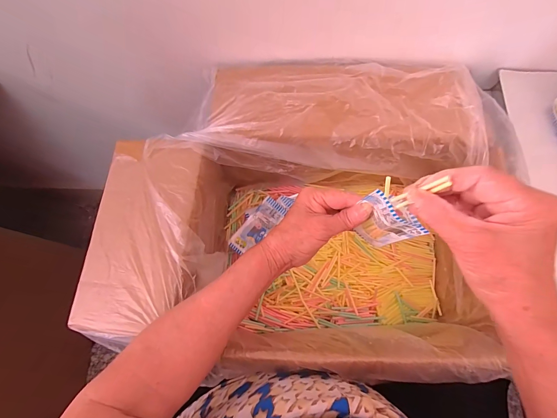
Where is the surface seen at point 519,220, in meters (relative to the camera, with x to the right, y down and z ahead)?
(0.161, 0.007, 0.193)

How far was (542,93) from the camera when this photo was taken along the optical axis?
1.323 feet

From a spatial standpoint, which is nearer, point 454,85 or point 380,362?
point 380,362

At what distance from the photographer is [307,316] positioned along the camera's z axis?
0.472 meters

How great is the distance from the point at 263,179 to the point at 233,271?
23.4cm

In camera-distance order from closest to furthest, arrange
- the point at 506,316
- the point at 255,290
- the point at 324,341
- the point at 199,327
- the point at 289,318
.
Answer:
the point at 506,316 → the point at 199,327 → the point at 255,290 → the point at 324,341 → the point at 289,318

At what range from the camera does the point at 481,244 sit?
197mm

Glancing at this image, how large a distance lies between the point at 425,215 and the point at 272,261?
15.6 cm

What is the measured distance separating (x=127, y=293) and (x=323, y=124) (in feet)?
0.995

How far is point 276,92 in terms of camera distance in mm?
360

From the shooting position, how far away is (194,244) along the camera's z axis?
34.4cm

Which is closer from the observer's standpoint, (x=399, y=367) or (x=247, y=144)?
(x=399, y=367)

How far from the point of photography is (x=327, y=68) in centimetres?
41.3

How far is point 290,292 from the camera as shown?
0.482 m

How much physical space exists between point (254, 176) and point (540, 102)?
1.405 ft

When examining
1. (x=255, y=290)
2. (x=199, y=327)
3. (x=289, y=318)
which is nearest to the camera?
(x=199, y=327)

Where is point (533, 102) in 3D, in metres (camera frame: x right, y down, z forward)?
(0.361, -0.150, 0.410)

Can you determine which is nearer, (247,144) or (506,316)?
(506,316)

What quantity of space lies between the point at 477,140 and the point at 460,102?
0.052m

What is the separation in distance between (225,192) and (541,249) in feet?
1.300

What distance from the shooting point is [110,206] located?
1.164 feet

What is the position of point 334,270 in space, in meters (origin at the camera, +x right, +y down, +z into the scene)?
(0.096, 0.106, 0.493)

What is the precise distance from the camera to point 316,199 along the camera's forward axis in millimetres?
312
